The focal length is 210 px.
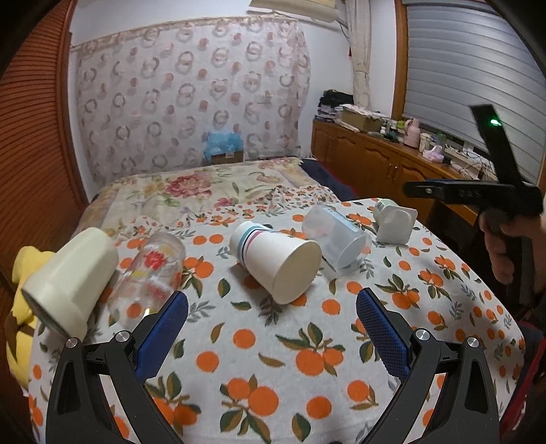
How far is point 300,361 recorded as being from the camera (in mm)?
161

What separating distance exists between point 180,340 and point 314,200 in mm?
867

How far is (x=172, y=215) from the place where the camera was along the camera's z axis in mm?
825

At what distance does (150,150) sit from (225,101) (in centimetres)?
84.0

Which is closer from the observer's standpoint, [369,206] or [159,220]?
[369,206]

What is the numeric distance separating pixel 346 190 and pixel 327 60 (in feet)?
5.694

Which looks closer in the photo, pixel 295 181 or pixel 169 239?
pixel 169 239

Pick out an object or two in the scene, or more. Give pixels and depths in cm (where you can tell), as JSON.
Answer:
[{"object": "flowered glass", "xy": [150, 273]}, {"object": "cream cup", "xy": [68, 280]}, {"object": "orange-print cloth", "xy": [259, 345], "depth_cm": 17.4}, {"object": "clear plastic cup", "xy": [336, 236]}, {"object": "white paper cup", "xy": [276, 261], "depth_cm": 18.1}]

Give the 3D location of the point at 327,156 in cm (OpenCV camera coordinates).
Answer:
(56.1, -78.3, 202.4)

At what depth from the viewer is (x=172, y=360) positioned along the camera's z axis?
0.150 meters

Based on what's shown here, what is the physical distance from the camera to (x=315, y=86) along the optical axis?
71.40 inches

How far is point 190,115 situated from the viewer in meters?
1.616

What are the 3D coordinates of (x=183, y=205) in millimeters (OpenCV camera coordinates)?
(-415, -125, 908)

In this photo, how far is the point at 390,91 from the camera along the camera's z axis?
1414mm

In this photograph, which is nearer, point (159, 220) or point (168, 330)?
point (168, 330)

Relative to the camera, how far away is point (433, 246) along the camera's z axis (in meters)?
0.296

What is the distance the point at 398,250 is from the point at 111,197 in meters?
1.230

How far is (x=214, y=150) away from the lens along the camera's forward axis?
178.8cm
